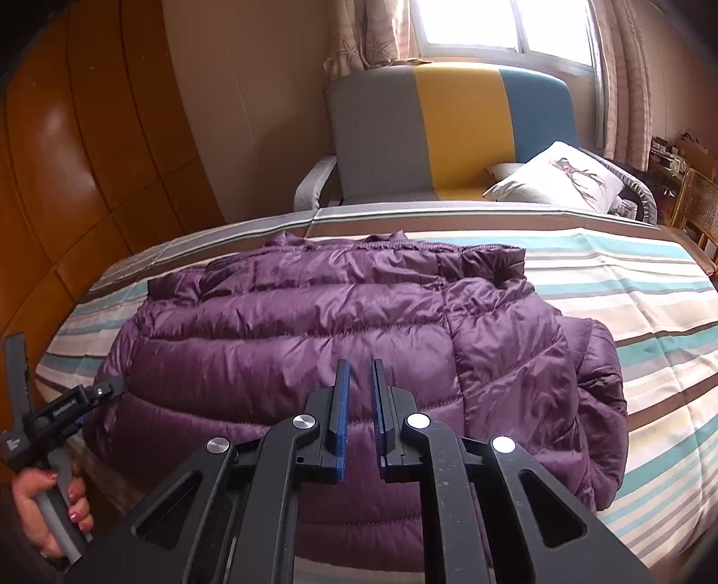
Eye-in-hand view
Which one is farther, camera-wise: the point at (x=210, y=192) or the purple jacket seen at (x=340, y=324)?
Farther: the point at (x=210, y=192)
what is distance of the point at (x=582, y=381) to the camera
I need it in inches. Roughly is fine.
5 in.
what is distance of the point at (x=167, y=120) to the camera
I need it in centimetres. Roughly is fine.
The depth is 101 cm.
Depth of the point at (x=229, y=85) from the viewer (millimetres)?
Maybe 1042 mm.
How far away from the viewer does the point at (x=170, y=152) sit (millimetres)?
The depth is 1096 mm.
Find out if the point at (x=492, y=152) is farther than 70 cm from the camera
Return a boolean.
True
